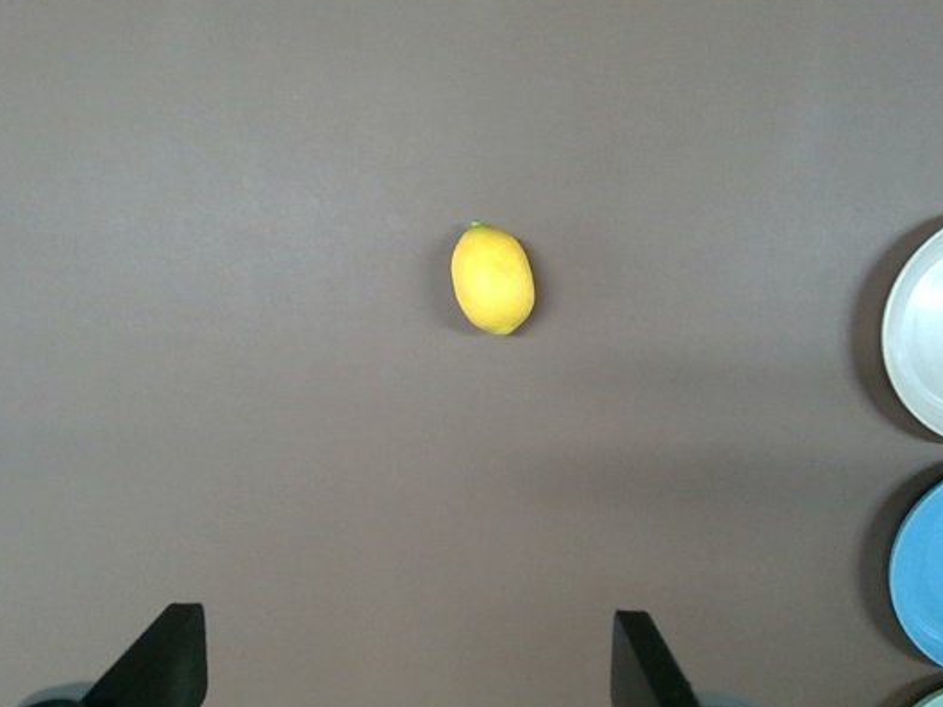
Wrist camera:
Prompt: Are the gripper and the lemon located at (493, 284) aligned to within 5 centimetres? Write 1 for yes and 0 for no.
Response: 0

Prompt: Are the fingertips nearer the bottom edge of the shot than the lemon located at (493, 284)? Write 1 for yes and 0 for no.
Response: 1

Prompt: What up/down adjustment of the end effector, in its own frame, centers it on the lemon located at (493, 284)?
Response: 10.4 centimetres up

